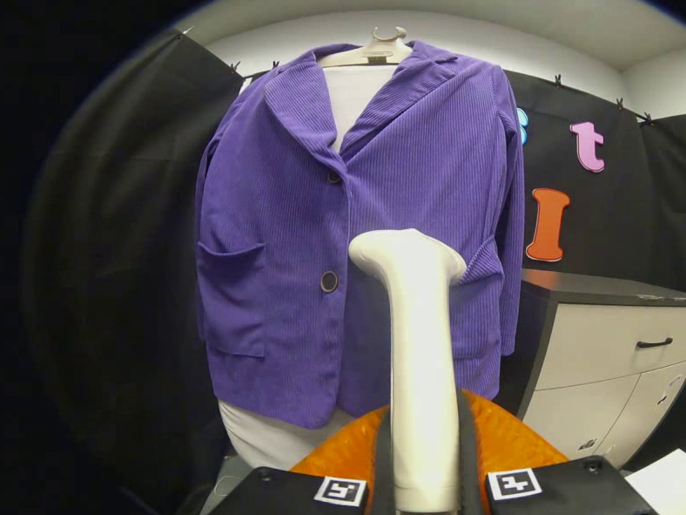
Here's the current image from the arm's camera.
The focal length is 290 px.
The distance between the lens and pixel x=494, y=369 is 27.2 centimeters.
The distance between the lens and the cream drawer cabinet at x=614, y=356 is 25.8 centimeters.
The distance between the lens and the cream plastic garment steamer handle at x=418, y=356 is 11.4 centimeters.
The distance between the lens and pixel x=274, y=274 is 31.9 centimeters.
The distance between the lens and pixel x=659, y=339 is 23.5 centimeters.
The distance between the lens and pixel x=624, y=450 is 26.7 centimeters.
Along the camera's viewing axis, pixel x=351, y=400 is 27.9 centimeters out.
